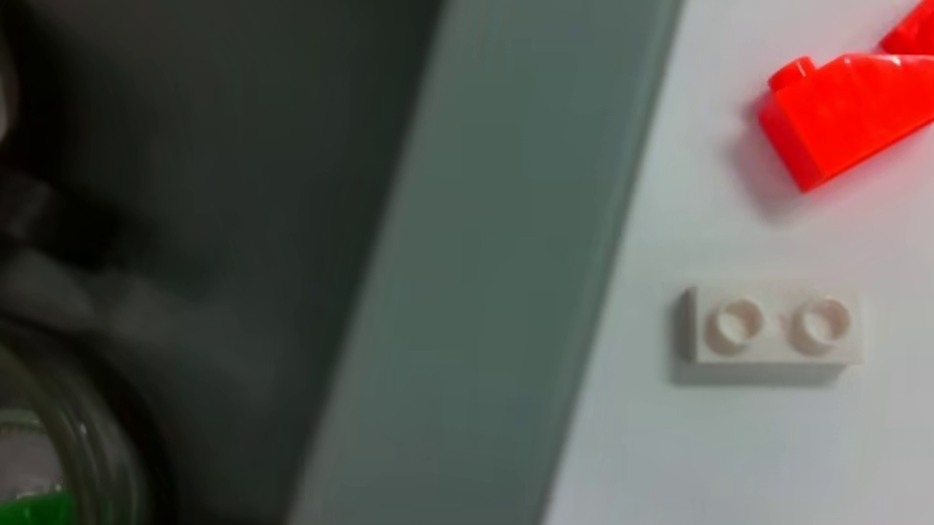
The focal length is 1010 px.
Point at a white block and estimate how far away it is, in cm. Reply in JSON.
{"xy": [744, 323], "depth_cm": 19.2}
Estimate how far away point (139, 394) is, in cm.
20.0
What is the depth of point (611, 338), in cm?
20.3
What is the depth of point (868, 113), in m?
0.194
